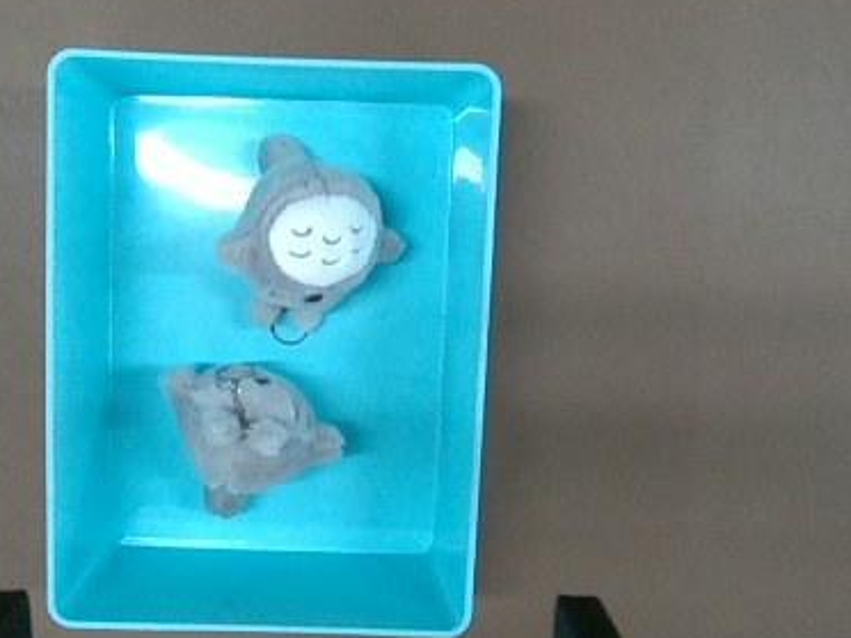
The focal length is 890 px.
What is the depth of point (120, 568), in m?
0.57
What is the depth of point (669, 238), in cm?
58.3
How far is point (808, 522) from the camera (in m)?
0.61
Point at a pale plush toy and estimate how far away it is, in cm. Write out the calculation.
Pixel: (307, 238)
Edges: (243, 273), (356, 177)
Size in the image = √((356 − 243)² + (273 − 177)²) = 148 px
True size ≈ 8.7 cm
Distance = focal length × true size / size in the image = 890 × 8.7 / 148 = 52.3 cm
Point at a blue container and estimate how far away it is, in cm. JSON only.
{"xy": [364, 543], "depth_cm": 60.4}
